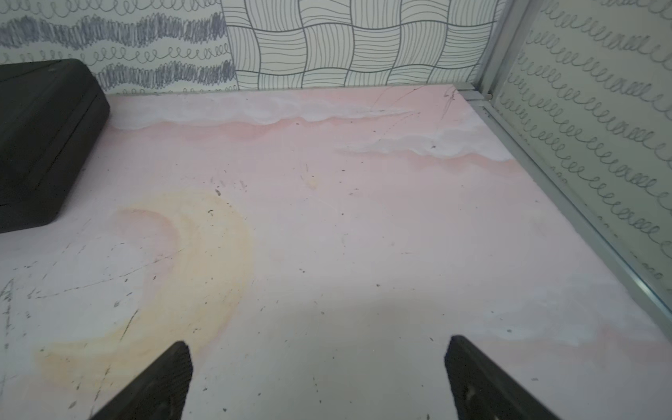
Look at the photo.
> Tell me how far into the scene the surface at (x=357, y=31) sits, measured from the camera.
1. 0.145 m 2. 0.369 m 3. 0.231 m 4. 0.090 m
2.
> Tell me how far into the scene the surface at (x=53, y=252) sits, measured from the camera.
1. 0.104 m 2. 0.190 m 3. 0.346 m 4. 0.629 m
2.
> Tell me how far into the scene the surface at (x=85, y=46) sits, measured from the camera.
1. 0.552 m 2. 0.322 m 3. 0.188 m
2.
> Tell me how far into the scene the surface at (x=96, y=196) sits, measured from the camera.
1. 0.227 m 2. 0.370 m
1.
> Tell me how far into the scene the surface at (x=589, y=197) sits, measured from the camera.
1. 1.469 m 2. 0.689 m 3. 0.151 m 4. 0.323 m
4.
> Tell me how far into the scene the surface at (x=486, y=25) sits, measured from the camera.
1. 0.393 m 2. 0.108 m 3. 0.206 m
1.
